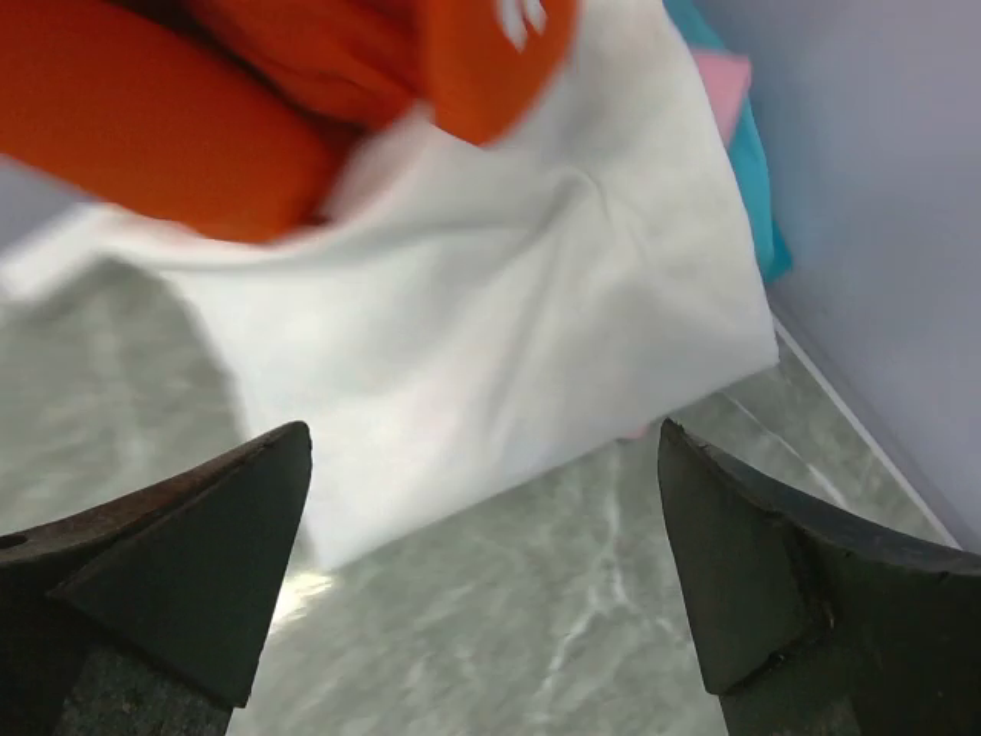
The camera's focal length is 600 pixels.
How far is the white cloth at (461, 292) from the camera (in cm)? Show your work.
True span ≈ 17.2 cm
Edges: (389, 130), (542, 473)
Apparent span = √((542 − 389)² + (473 − 130)²) = 376 px
Depth = focal length × true span ÷ apparent span = 600 × 17.2 ÷ 376 = 27.4 cm
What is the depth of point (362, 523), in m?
0.29
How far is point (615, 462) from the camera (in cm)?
36.9
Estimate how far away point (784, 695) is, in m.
0.08
